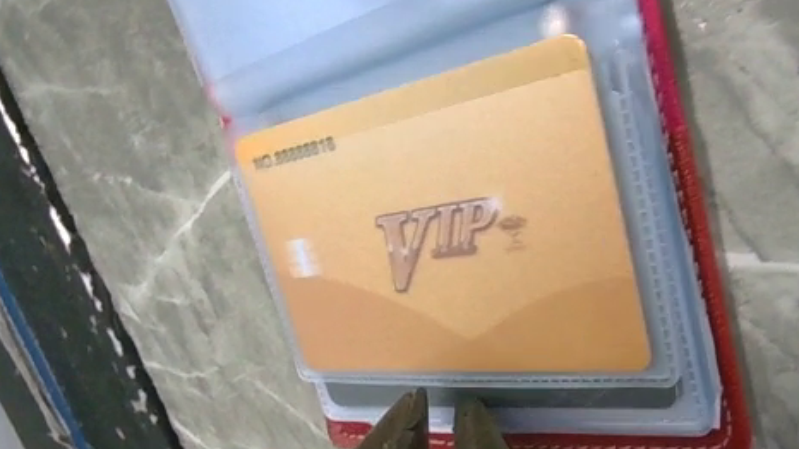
Tell me if the thin mustard-orange card @ x=436, y=199 is wider than 7.7 cm. -> no
What's the depth of the thin mustard-orange card @ x=436, y=199 in this frame? (Unit: centimeters) Just the number. -> 13.1
